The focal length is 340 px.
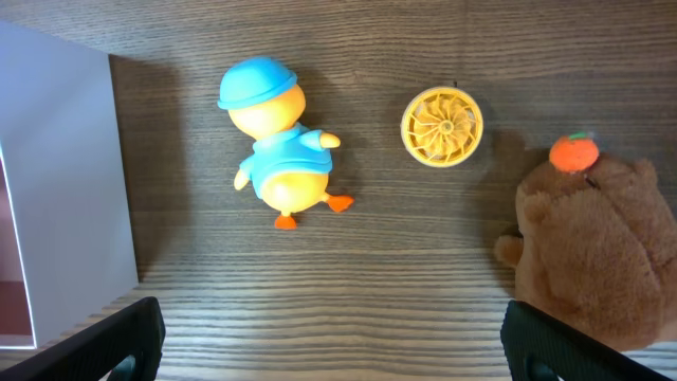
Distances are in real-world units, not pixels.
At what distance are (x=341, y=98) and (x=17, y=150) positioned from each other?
0.644 feet

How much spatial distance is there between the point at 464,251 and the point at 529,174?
71 millimetres

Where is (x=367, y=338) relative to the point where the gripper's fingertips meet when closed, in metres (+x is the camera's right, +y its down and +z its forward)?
(0.026, 0.085, 0.180)

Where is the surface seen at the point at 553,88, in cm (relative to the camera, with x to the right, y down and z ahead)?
(15.0, -6.9, 23.3)

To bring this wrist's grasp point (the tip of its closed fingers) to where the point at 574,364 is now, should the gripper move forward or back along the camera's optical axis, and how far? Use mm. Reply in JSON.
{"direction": "back", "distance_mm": 28}

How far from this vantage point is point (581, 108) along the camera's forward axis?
23.3 centimetres

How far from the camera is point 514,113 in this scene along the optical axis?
0.24 metres

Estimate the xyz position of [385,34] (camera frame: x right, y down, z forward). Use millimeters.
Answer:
(35, -108, 240)

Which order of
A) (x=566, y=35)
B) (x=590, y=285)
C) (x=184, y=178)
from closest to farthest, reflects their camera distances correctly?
1. (x=590, y=285)
2. (x=566, y=35)
3. (x=184, y=178)

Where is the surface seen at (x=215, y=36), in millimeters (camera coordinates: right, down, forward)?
(-89, -113, 253)

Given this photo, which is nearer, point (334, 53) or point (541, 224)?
point (541, 224)

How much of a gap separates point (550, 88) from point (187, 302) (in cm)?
32.2

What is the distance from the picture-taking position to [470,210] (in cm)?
25.1

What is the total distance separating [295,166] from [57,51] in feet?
0.56

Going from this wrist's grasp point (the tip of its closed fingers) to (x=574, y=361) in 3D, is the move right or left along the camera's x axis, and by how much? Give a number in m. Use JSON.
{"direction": "right", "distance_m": 0.048}

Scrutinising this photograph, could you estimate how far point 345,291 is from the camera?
27.1cm

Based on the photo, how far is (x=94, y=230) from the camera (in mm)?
244

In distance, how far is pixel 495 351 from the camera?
26.5 centimetres

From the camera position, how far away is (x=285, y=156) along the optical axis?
0.712 feet

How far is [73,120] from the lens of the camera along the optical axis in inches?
8.97

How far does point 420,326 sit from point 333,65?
0.21 meters

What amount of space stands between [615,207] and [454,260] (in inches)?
4.25

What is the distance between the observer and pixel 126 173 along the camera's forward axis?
10.88 inches

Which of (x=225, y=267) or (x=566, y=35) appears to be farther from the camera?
(x=225, y=267)

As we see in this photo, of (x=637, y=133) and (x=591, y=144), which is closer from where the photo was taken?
(x=591, y=144)

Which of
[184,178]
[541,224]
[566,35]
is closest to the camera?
[541,224]

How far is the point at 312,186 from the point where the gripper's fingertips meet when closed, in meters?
0.13
